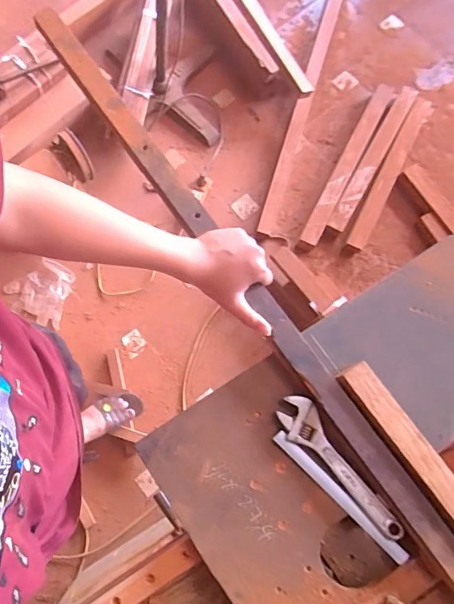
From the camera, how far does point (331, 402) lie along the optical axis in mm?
560

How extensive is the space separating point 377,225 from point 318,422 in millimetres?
1235

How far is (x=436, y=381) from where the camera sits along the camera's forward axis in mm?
607

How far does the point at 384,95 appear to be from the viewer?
1.838 m

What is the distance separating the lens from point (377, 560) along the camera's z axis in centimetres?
57.3

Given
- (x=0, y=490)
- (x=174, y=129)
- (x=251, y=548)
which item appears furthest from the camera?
(x=174, y=129)

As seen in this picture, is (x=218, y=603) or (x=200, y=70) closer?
(x=218, y=603)

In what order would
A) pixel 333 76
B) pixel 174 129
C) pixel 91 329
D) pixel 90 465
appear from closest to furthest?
1. pixel 90 465
2. pixel 91 329
3. pixel 174 129
4. pixel 333 76

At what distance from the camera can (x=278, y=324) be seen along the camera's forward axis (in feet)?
1.879

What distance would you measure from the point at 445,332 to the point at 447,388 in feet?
0.234

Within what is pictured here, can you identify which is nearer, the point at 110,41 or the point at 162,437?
the point at 162,437

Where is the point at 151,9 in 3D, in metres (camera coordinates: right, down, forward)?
(-0.292, -1.013, 1.640)

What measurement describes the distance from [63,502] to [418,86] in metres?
1.939

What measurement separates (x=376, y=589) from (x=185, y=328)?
0.993 m

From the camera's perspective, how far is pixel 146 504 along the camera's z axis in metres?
1.259

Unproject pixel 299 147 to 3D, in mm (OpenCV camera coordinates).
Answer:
(226, -529, 1712)

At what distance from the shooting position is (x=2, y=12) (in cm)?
173.4

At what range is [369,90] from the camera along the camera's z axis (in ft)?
6.101

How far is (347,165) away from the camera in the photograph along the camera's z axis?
5.524ft

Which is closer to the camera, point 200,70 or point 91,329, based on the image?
point 91,329

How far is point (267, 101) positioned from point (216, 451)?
148.7 centimetres

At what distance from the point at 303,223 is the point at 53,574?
139.6cm

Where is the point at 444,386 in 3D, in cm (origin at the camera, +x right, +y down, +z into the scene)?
(25.8, 11.1, 60.5)
